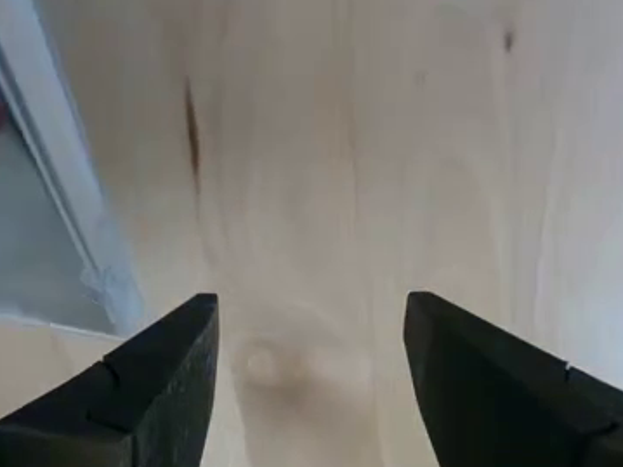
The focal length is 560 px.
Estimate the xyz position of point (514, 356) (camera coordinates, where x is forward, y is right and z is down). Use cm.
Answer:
(8.2, 2.8, 1.7)

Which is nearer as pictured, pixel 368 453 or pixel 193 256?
pixel 193 256

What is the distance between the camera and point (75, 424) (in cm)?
5.8

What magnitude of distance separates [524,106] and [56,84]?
0.423 ft

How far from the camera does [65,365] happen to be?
0.534 feet

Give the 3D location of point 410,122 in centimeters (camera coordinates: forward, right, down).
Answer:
(16.1, 2.7, -3.1)

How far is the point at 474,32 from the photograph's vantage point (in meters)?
0.156

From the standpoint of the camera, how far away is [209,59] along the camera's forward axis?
0.465 feet

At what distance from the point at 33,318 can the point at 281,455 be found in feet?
0.313

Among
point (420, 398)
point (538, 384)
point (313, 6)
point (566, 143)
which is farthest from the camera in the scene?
point (566, 143)

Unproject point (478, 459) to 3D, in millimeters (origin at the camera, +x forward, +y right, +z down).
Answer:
(83, 23, 32)

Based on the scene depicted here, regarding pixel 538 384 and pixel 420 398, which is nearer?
pixel 538 384

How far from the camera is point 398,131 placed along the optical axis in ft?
0.529

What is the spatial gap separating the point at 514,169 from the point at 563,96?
0.024 meters

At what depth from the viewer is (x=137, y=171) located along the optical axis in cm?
14.7

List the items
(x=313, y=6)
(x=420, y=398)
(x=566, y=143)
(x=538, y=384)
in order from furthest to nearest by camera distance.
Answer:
1. (x=566, y=143)
2. (x=313, y=6)
3. (x=420, y=398)
4. (x=538, y=384)

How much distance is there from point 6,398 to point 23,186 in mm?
70

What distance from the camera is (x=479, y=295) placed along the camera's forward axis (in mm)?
188

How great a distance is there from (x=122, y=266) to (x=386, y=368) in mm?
93

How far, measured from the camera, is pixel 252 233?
0.531 feet

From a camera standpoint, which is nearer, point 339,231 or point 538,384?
point 538,384

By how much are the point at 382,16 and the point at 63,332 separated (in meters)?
0.126

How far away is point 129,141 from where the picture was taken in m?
0.144
